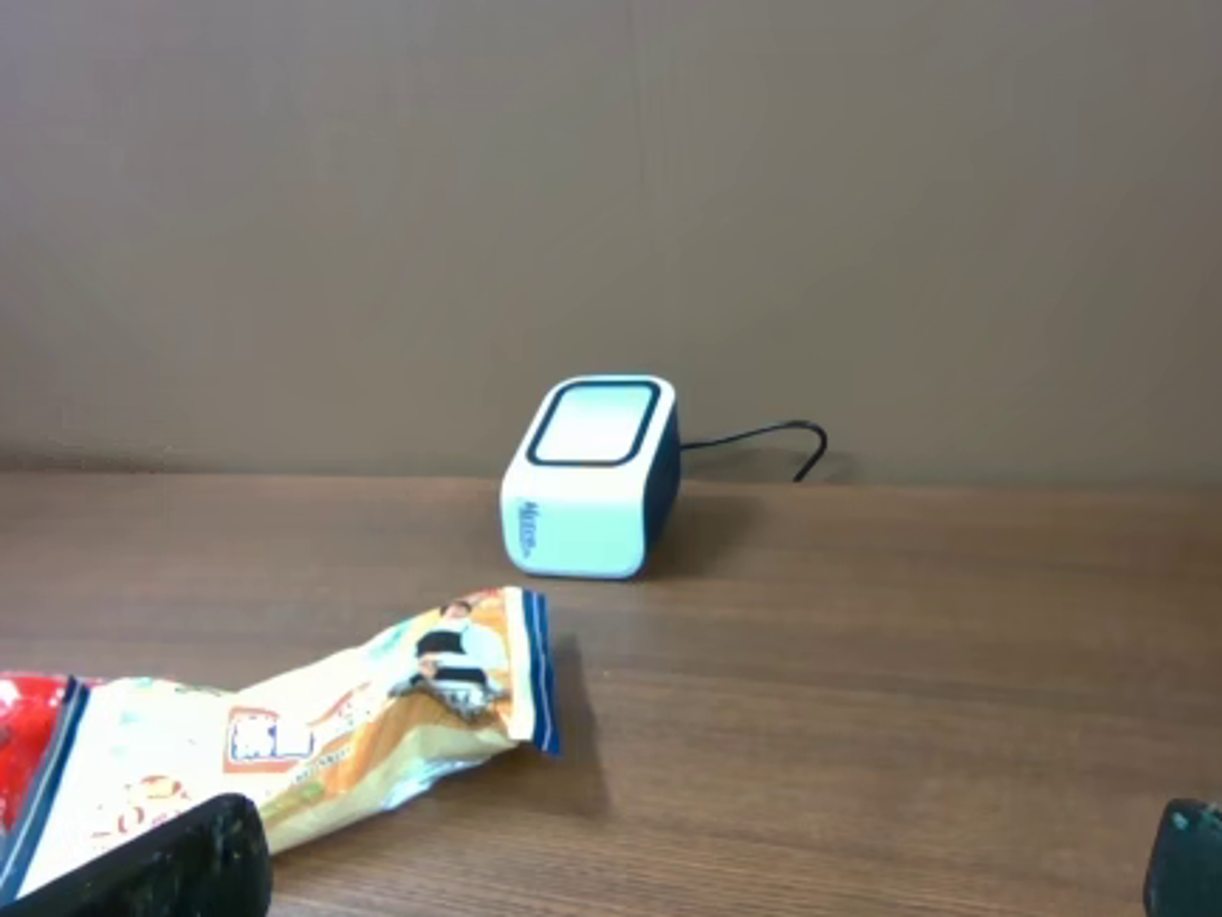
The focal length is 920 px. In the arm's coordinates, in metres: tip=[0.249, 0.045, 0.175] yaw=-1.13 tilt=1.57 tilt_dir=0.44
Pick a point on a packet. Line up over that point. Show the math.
Packet: pixel (337, 737)
Going straight down, the gripper lands: below the picture
Offset right in the picture ≈ -0.161 m
Offset up in the picture ≈ 0.213 m
Picture right, in the arm's axes = (cos(yaw), sin(yaw)) = (cos(-1.13), sin(-1.13)) = (0.427, -0.904)
Picture up, in the arm's axes = (-sin(yaw), cos(yaw)) = (0.904, 0.427)
Move = offset right · picture right + offset up · picture up = -0.161 · (0.427, -0.904) + 0.213 · (0.904, 0.427) = (0.124, 0.236) m
Goal = tip + move = (0.249, 0.045) + (0.124, 0.236) = (0.373, 0.281) m
Length of the move = √(0.124² + 0.236²) = 0.267 m
Lined up before the move (within 0.02 m)? 0.267 ≥ 0.02, so no
